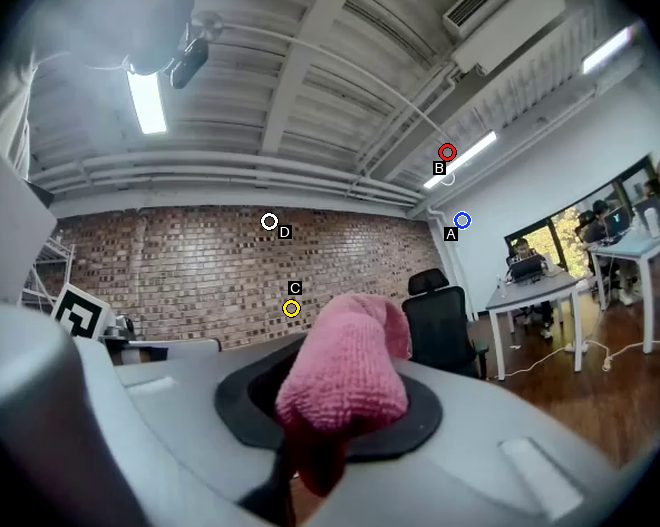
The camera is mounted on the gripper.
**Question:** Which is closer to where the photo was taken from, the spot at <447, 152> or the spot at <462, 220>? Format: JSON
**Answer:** {"estimate": "spot at <447, 152>"}

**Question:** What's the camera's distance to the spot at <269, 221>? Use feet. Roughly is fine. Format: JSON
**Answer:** {"estimate_ft": 6}

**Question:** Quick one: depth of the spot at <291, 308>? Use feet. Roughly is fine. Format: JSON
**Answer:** {"estimate_ft": 5}

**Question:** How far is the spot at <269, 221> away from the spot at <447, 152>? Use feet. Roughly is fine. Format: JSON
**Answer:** {"estimate_ft": 9}

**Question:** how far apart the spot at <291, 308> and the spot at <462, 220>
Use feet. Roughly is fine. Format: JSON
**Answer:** {"estimate_ft": 11}

